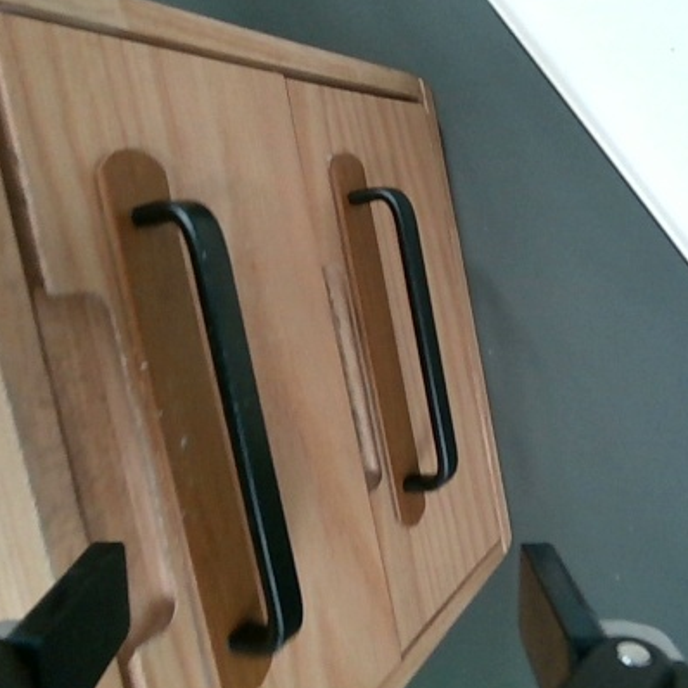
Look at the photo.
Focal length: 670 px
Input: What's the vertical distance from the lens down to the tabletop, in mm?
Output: 439 millimeters
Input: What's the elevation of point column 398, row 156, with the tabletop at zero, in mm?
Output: 64 millimeters
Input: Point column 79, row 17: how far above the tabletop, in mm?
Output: 281 millimeters
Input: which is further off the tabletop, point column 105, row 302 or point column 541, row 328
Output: point column 105, row 302
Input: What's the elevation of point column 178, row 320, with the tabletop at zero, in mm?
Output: 274 millimeters
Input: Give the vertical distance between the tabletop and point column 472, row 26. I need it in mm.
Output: 0 millimeters
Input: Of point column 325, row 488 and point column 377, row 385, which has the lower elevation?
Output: point column 377, row 385
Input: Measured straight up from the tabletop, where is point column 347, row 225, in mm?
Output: 142 millimeters
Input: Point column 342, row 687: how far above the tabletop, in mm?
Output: 223 millimeters
